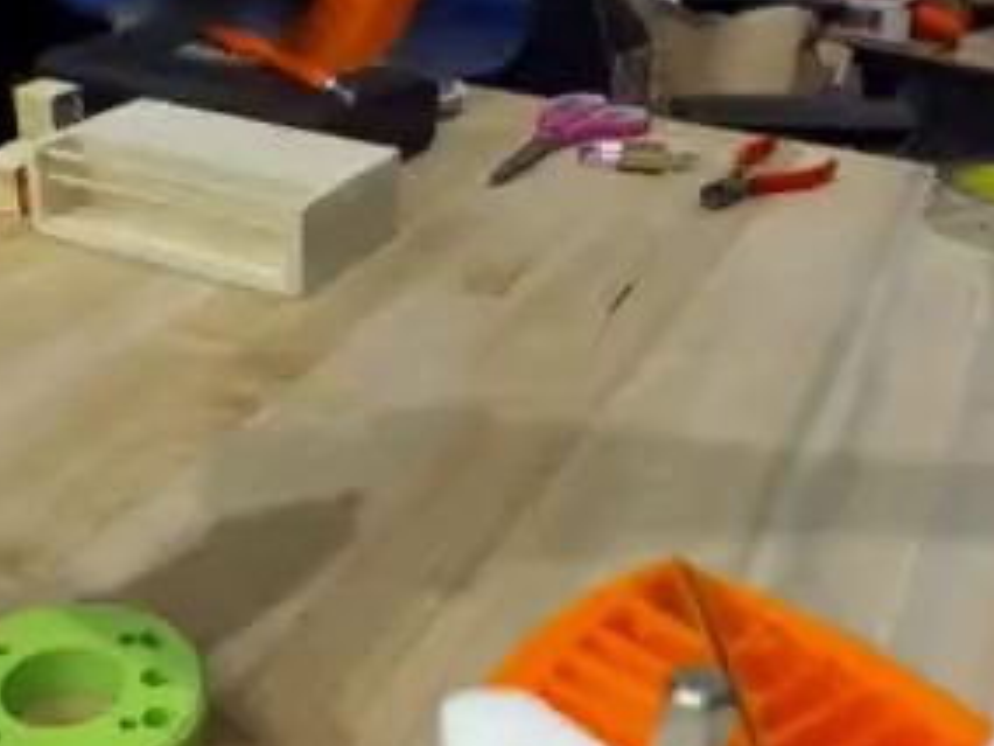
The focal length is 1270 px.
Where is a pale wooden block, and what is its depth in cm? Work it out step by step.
Location: (204, 194)
Endpoints: (31, 160), (395, 233)
Size in the image = √((395 − 31)² + (233 − 160)²) = 371 px
Real size ≈ 21.4 cm
Depth = focal length × real size ÷ size in the image = 1270 × 21.4 ÷ 371 = 73.3 cm
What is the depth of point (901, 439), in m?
0.576
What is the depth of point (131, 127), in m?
0.746
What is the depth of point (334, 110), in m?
0.772
